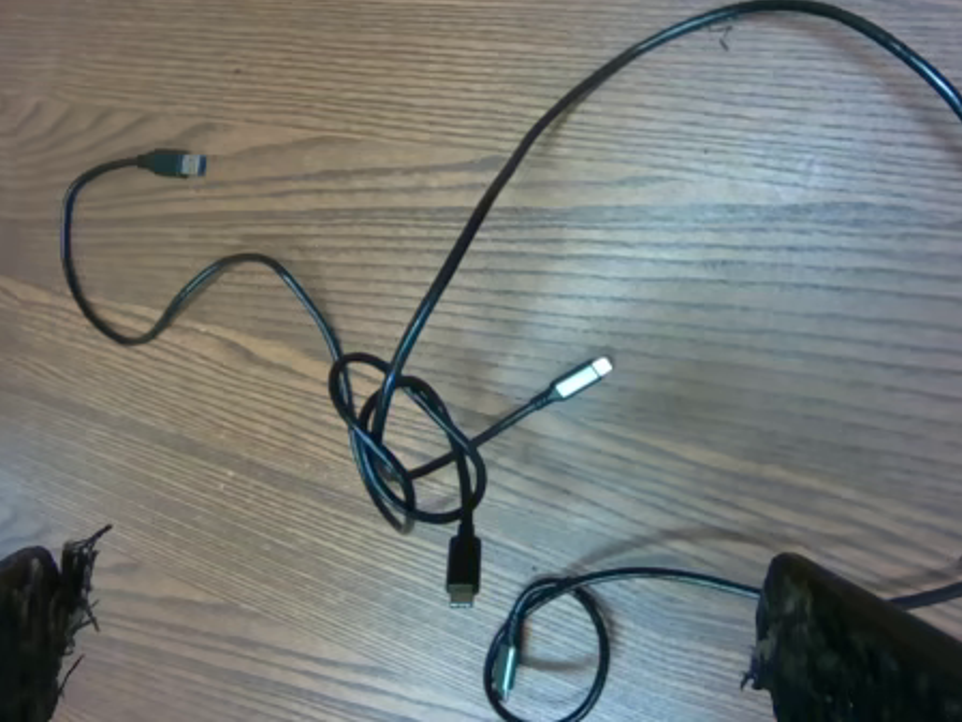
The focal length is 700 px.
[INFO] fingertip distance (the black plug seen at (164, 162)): 39cm
